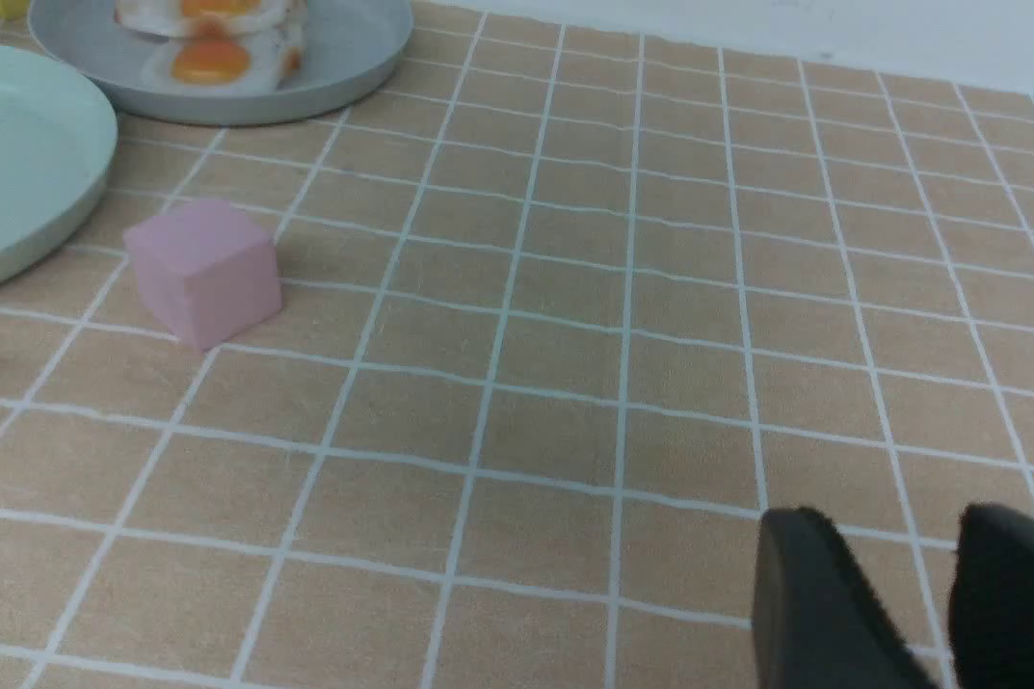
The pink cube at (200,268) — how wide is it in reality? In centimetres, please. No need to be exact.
5 centimetres
